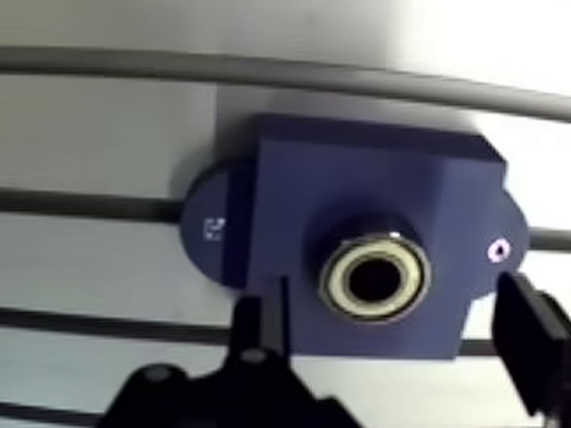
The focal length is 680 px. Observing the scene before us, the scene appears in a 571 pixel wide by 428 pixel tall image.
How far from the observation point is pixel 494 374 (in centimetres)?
26.4

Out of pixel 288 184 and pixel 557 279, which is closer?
pixel 288 184

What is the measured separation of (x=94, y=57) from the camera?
0.205 m

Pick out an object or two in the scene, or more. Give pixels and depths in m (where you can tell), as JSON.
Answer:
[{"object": "metal ring bearing", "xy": [374, 273]}, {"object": "dark blue housing", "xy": [309, 192], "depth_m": 0.196}]

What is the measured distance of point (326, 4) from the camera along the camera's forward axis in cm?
19.5

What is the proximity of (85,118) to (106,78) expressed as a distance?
0.015 meters

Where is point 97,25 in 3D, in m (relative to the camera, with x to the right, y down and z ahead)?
(-0.057, -0.057, 0.194)

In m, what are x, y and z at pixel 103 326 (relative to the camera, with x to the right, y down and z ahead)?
(-0.069, 0.043, 0.248)

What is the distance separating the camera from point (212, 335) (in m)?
0.253

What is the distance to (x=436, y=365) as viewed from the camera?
26.0 centimetres

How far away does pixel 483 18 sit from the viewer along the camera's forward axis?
0.199 metres

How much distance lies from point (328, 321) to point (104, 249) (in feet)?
0.266

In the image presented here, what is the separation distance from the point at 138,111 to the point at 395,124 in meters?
0.081

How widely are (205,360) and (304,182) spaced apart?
0.094 meters

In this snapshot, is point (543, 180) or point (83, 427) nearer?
point (543, 180)

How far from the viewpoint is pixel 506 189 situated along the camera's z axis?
0.721ft

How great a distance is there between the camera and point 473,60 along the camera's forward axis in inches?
8.04

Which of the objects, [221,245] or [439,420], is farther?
[439,420]
